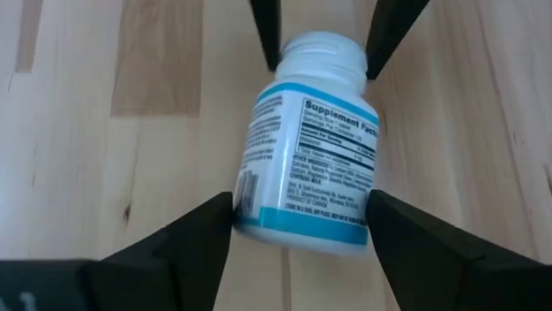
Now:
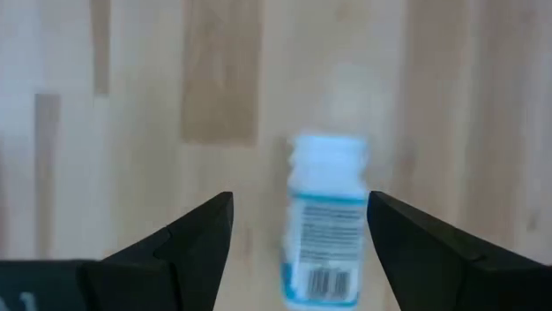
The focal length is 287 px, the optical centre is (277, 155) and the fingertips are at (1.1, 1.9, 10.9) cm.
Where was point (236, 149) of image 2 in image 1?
[176, 121]
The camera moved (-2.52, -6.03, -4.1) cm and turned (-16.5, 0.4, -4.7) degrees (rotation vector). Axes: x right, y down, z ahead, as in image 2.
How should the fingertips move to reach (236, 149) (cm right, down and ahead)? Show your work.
In image 1: (176, 121)
Lens distortion: small
Corrected for the turn = (176, 121) rotated by (16.5, -0.4, 4.7) degrees = (172, 22)
Shift in y = 22 - 149 = -127 px
Pixels from centre = 22 - 155 = -133 px
Depth = (focal length * move down - pixels from centre * move ahead) / shift = (287 * (-6.03) - (-133) * (-4.1)) / (-127) = (-1730.61 - 545.3) / (-127) = -2275.91 / (-127) = 17.9 cm
Right of the camera = (x - centre x) * depth / focal length = (236 - 277) * 17.9 / 287 = -2.6 cm
Down from the camera = (y - centre y) * depth / focal length = (149 - 155) * 17.9 / 287 = -0.4 cm
From the fingertips = (right, down, depth) - fingertips = (-2.6, -0.4, 17.9) - (1.1, 1.9, 10.9) = (-3.7, -2.3, 7.0) cm
Would the fingertips close on that exact spot? no
